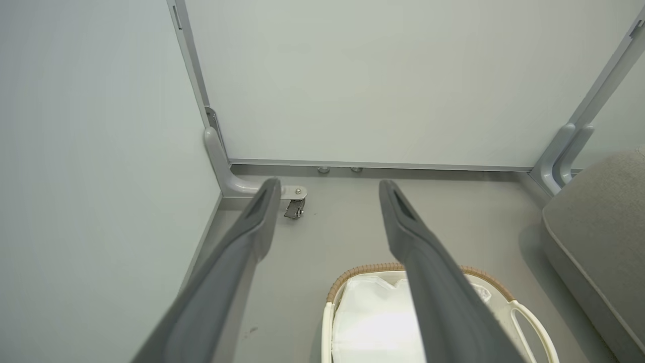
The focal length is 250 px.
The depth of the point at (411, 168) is seven hundred thirty-five millimetres.
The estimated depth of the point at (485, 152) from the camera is seven hundred two millimetres.
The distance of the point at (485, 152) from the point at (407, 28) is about four hundred thirty-three millimetres.
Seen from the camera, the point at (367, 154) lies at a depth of six hundred ninety-seven millimetres.
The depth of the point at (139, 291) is three hundred twenty-one millimetres.
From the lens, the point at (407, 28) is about four hundred eighty-nine millimetres away.
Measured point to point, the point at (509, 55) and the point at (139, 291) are eight hundred eight millimetres apart.
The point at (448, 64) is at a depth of five hundred thirty-nine millimetres.
